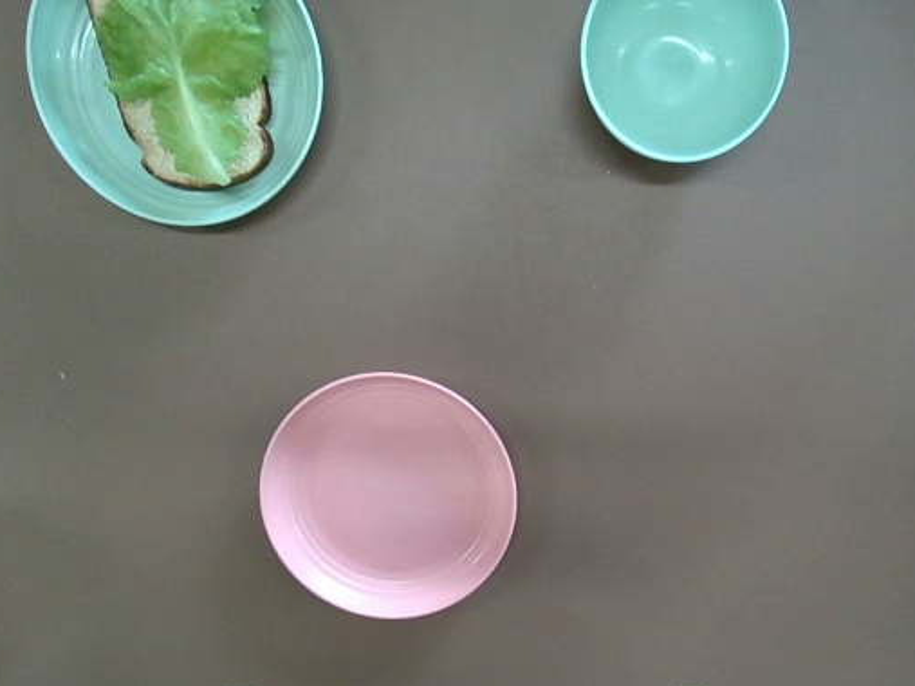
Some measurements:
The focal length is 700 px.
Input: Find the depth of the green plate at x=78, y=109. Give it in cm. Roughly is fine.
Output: 49 centimeters
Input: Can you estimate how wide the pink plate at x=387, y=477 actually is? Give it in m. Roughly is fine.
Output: 0.20 meters
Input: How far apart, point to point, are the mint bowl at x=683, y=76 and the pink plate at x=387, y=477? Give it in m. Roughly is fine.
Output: 0.37 meters
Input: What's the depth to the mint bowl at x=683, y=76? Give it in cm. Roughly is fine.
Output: 49 centimeters
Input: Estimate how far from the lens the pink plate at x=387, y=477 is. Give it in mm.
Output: 559 millimeters
